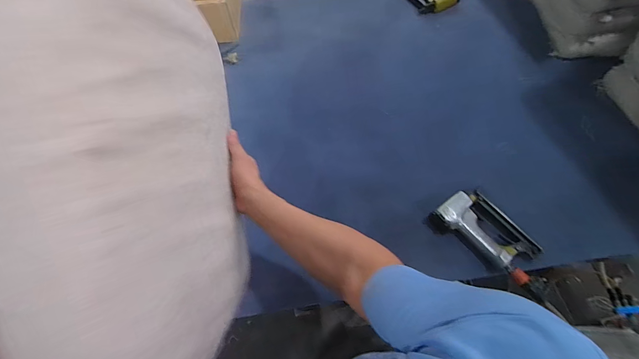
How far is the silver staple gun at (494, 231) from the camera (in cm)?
71.8
